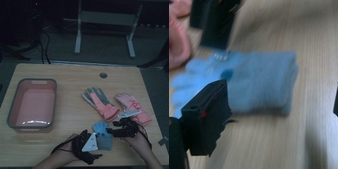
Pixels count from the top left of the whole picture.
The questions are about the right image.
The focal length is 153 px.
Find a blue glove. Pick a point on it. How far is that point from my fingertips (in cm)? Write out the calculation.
Where the fingertips would meet: at (280, 94), depth ≈ 11.4 cm
Blue glove: at (259, 82), depth ≈ 14.8 cm
Forward = object depth − fingertip depth = 14.8 − 11.4 = 3.4 cm
Right of the fingertips ≈ -1.7 cm
Down from the fingertips ≈ -0.9 cm
Total distance = √(forward² + right² + down²) = √(3.4² + (-1.7)² + (-0.9)²) = 3.9 cm
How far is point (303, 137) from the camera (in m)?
0.13
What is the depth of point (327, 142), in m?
0.13
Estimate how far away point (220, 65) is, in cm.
16.5
